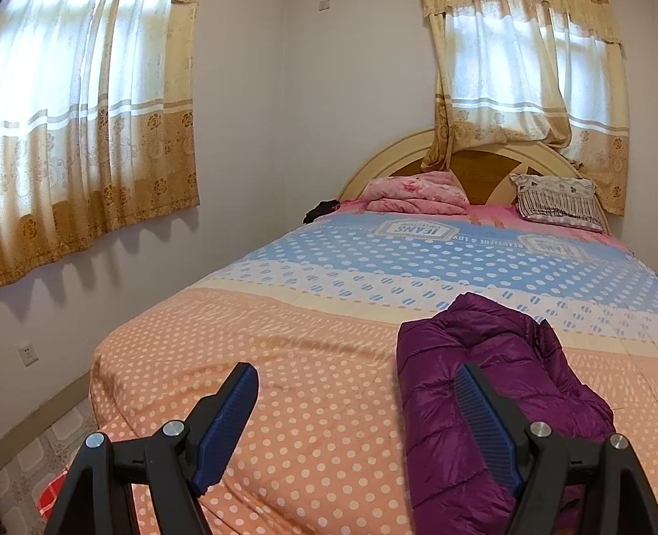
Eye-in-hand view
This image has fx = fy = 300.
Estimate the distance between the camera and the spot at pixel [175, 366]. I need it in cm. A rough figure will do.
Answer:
45 cm
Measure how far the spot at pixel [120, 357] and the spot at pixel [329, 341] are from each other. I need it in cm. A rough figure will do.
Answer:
41 cm
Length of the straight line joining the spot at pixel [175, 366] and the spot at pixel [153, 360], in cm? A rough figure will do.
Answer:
6 cm
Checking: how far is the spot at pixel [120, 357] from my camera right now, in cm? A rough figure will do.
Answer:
47 cm
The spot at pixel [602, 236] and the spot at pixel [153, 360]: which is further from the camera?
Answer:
the spot at pixel [602, 236]
